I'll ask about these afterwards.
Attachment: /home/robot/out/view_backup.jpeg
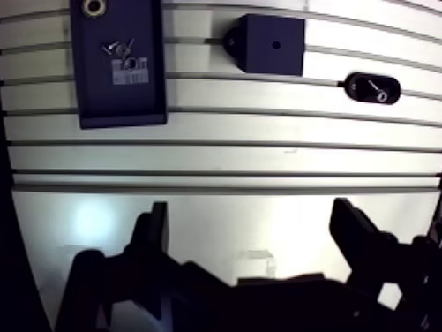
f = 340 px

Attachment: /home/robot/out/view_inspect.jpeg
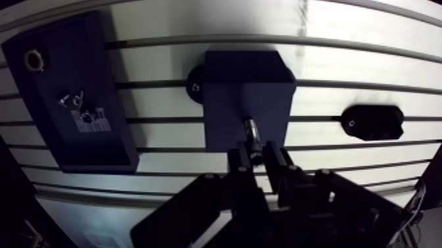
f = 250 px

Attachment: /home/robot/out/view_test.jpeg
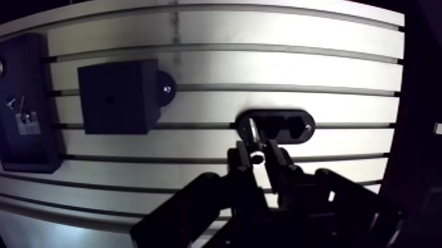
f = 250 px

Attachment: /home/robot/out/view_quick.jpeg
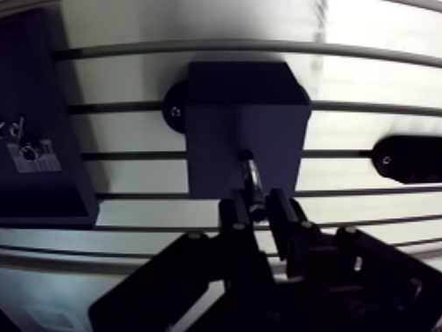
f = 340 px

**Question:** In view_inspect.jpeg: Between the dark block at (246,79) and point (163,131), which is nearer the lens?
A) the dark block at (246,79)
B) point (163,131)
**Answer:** A)

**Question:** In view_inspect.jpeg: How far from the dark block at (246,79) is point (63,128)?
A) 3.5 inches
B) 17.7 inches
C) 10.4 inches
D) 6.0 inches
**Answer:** C)

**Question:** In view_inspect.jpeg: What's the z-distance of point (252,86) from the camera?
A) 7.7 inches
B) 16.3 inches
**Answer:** A)

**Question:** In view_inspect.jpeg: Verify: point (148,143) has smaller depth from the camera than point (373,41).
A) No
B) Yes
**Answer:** A)

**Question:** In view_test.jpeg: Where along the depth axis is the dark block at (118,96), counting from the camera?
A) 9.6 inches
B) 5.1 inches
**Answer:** A)

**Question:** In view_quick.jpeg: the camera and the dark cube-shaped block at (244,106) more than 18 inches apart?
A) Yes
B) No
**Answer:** B)

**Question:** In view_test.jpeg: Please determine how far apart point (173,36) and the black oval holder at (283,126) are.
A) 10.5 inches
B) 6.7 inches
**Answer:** B)

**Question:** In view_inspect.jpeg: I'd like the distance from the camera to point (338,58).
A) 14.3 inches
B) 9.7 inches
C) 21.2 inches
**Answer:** B)

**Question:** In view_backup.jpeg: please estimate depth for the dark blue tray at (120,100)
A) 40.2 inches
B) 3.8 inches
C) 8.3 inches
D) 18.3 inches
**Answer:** D)

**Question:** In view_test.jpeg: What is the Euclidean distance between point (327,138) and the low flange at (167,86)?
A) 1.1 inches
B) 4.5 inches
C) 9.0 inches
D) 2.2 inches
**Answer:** C)

